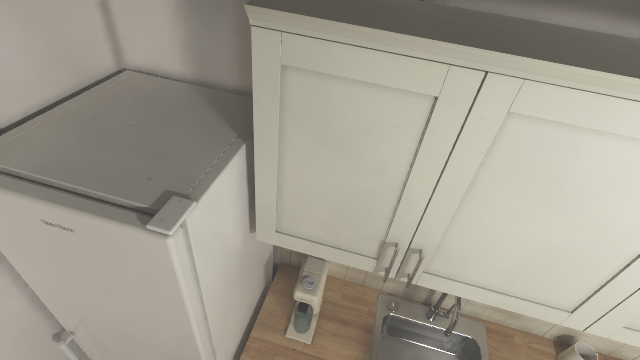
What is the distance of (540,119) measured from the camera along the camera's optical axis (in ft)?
2.270

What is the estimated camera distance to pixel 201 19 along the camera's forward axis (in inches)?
42.43

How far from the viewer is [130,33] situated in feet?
3.852

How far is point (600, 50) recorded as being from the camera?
0.693m

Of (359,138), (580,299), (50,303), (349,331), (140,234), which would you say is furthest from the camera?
(349,331)

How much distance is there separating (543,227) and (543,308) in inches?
13.61

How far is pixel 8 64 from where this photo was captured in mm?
894

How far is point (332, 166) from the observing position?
90.4 cm

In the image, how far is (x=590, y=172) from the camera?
73.4 centimetres

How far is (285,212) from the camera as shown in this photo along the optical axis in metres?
1.065

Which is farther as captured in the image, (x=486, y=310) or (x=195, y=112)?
(x=486, y=310)

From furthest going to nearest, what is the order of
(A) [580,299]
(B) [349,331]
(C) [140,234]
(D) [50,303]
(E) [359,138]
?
1. (B) [349,331]
2. (D) [50,303]
3. (A) [580,299]
4. (E) [359,138]
5. (C) [140,234]

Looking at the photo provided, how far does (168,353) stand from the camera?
1126mm

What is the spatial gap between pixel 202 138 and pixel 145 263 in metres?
0.376

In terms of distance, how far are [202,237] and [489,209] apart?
742 millimetres

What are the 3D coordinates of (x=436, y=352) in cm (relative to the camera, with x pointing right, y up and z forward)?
(59.0, -87.3, 167.7)

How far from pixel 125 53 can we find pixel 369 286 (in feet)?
4.928

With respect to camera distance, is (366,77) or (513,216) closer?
(366,77)

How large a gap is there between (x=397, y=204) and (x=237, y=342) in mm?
1013

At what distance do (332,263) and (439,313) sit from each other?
56.1cm

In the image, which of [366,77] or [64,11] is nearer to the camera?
[366,77]

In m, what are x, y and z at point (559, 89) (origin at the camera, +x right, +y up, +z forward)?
(0.464, 0.175, 0.641)

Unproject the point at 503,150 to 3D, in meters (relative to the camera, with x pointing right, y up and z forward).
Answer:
(0.417, 0.067, 0.754)
